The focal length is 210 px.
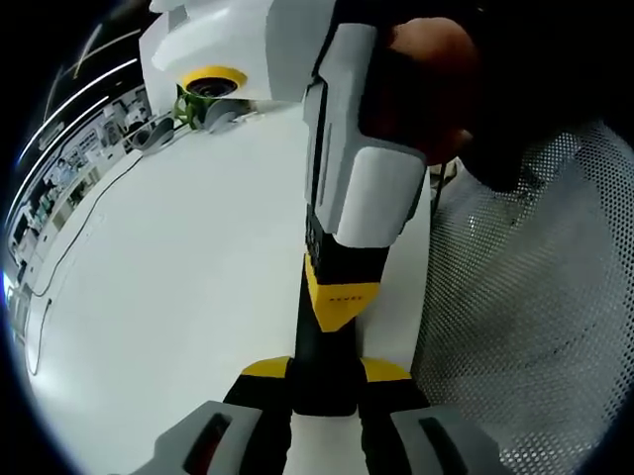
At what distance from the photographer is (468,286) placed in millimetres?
129

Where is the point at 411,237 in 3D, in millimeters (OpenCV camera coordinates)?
(79, -16, 185)

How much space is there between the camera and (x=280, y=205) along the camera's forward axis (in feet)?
0.701

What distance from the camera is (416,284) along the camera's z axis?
154mm

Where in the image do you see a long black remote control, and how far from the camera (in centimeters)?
(309,346), 12.0 centimeters

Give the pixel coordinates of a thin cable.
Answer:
(69, 246)

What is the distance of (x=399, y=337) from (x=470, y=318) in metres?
0.052

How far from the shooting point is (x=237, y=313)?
0.143 m

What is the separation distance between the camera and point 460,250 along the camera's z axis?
0.153 meters

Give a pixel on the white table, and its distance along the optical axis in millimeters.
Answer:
[198, 297], 150 millimeters

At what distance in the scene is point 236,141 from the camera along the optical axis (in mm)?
345

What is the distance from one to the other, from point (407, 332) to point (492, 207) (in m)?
0.123

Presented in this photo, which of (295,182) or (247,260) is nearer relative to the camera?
(247,260)

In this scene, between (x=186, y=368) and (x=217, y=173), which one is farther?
(x=217, y=173)

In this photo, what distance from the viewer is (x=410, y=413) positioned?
1.99 inches

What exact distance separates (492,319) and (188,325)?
8.61 inches

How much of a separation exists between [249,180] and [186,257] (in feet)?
0.422

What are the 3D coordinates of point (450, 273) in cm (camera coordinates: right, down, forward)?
(10.2, 1.6, 15.2)

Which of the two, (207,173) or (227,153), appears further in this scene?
(227,153)

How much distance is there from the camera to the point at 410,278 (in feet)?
0.519
